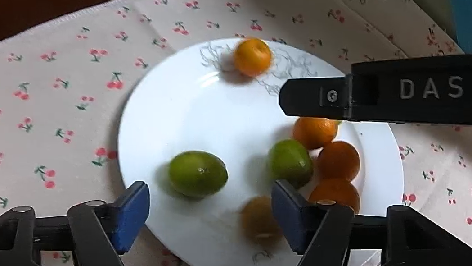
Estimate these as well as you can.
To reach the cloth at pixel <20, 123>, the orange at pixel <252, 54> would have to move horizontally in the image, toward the left.
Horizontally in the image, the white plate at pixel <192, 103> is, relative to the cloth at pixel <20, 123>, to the right.
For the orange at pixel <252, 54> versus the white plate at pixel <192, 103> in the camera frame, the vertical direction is up.
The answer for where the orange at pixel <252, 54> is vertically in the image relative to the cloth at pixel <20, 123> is up.
